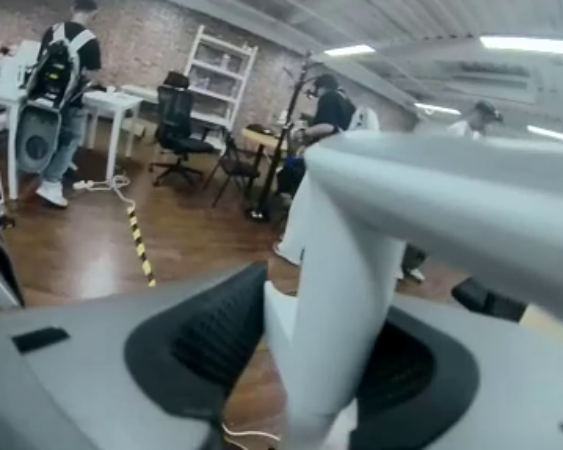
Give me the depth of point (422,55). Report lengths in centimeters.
Estimated at 269.4 cm.
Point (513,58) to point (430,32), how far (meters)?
Close to 1.304 m.
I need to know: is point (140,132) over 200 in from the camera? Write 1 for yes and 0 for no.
0
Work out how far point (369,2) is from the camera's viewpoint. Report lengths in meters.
Estimated at 2.159 m.
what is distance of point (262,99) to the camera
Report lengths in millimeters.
I'd estimate 4250 mm.
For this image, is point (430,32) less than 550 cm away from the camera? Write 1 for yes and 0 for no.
1
